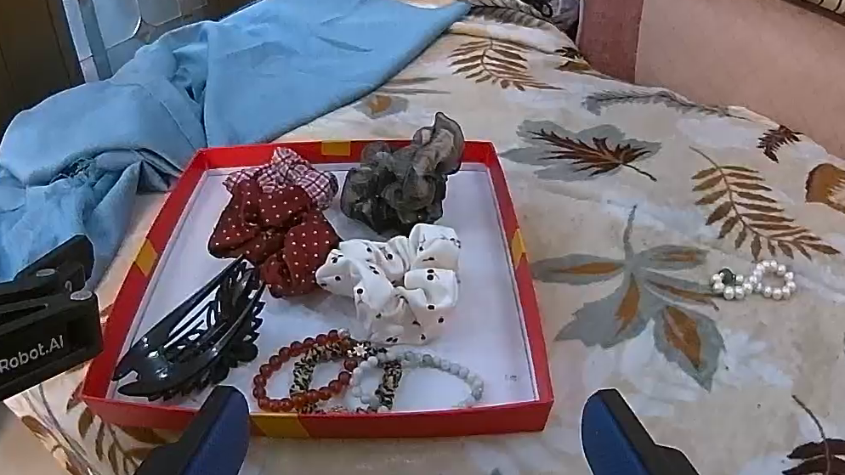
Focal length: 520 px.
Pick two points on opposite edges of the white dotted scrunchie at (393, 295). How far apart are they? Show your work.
Real size ~ 6.5 cm
Edge pixels: (383, 242), (406, 343)
Apparent size = sqrt((406 - 383)**2 + (343 - 242)**2) = 104 px
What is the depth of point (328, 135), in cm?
50.3
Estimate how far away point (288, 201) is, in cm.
33.8
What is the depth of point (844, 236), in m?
0.38
